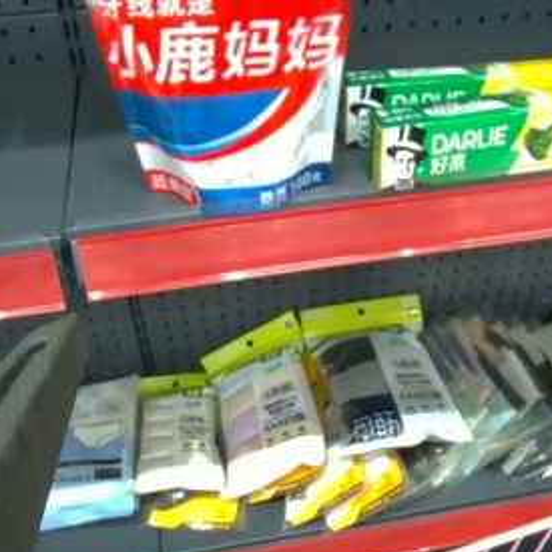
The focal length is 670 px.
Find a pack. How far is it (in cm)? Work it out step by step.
Location: (225, 67)
Edges: (121, 107), (338, 107)
Size in pixels = 338 - 121 = 217 px
Real size ≈ 13.1 cm
Depth = focal length · real size / size in pixels = 670 · 13.1 / 217 = 40.4 cm
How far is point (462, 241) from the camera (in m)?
0.455
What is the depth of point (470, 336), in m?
0.914
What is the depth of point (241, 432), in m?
0.793
